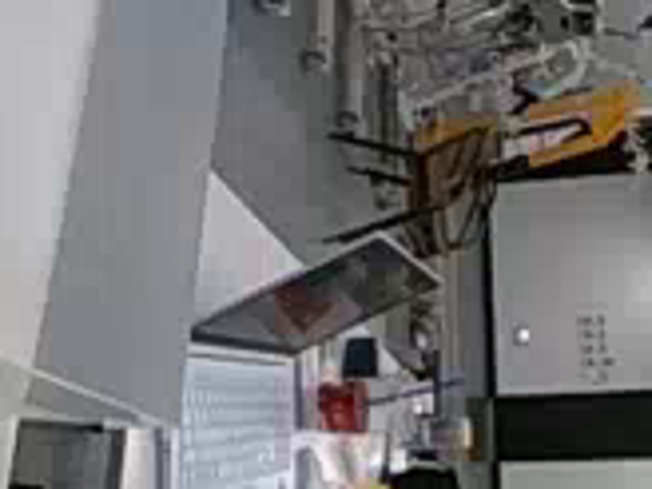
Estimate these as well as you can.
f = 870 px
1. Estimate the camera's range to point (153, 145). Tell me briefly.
48 cm.
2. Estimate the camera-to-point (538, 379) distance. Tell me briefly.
The camera is 679 cm from point (538, 379).
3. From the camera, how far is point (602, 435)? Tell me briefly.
Maybe 666 cm.
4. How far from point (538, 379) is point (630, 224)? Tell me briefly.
149 cm
